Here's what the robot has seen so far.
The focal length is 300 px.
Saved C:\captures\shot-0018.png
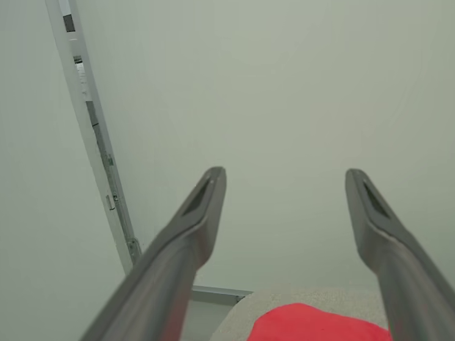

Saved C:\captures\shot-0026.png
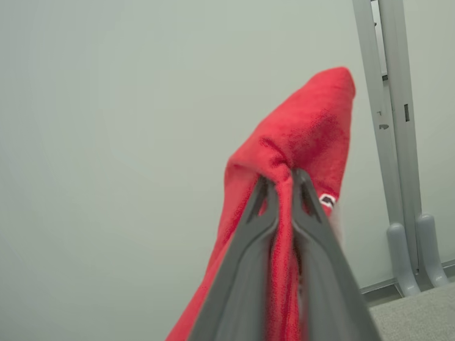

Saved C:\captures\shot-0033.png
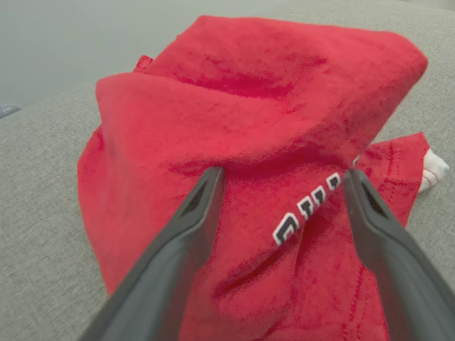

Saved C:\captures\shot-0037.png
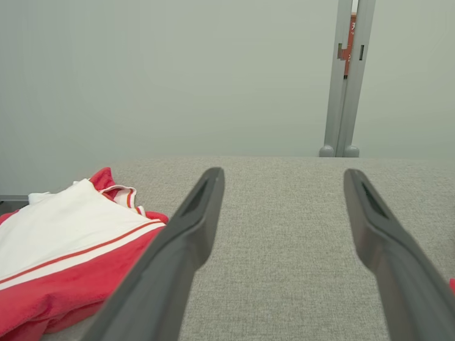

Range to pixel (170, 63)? 71 cm
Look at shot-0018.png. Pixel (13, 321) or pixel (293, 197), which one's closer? pixel (13, 321)
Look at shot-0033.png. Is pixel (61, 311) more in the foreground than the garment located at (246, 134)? no
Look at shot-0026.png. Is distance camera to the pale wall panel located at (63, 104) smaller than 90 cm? yes
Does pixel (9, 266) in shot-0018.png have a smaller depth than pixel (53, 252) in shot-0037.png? no
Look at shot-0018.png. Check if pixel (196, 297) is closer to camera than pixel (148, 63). no
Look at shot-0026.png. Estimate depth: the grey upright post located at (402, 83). 49 cm
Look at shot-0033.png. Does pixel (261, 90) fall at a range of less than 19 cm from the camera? yes
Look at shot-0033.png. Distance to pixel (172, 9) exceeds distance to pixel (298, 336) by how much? 57 cm
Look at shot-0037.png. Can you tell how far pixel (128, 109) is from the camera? 78 cm
